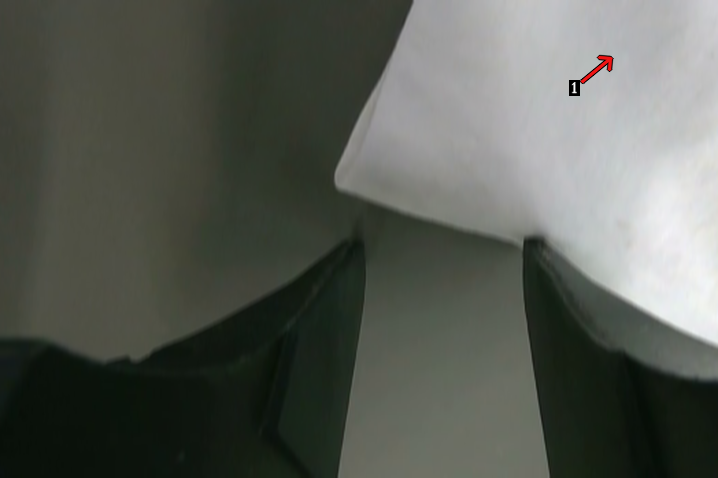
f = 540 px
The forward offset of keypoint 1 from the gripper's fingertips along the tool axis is 2.9 centimeters.
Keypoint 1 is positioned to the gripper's right.
